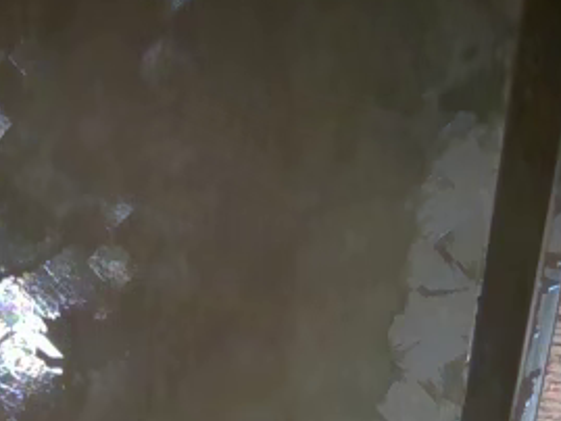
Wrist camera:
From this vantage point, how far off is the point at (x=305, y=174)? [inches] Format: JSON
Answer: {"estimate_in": 6.2}
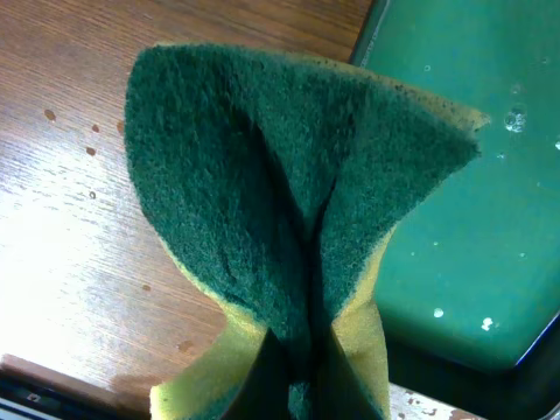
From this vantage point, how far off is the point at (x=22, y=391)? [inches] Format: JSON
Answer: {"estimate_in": 13.1}
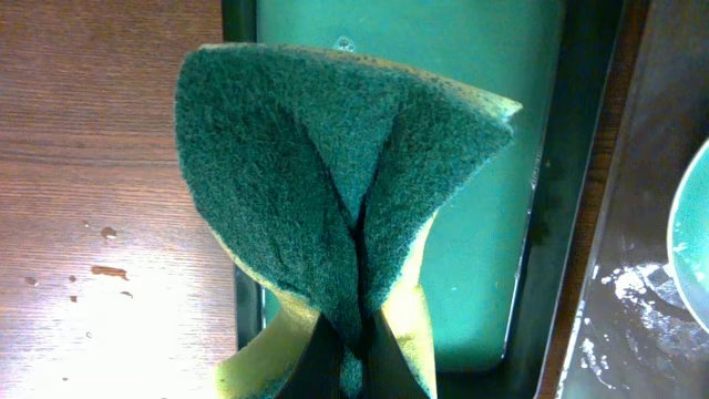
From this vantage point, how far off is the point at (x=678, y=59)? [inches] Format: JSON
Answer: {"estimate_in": 8.4}
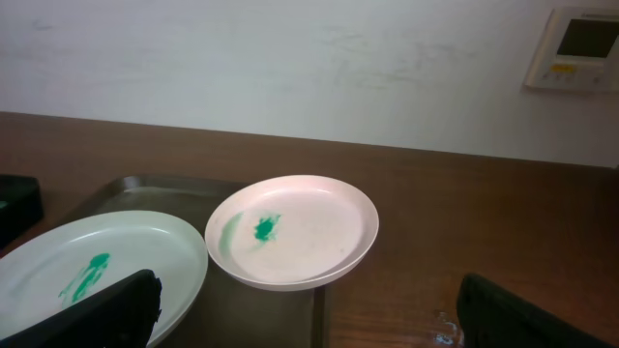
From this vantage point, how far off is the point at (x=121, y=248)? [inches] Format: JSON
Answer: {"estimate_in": 13.1}
